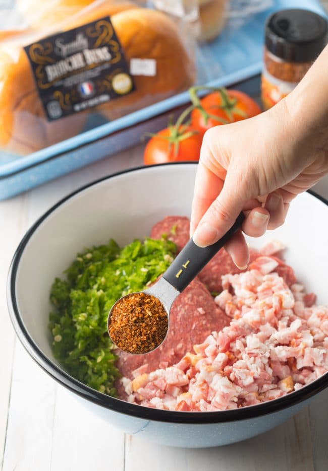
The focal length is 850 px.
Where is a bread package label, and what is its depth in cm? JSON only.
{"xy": [79, 69], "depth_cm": 81.8}
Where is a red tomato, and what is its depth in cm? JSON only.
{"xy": [223, 109], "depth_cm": 80.9}
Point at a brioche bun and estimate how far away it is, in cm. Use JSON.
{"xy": [156, 48], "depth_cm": 83.1}
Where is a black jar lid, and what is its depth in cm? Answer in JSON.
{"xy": [296, 35], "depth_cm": 76.4}
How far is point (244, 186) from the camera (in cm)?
58.0
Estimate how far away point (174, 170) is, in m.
0.716
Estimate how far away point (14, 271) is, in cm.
64.7
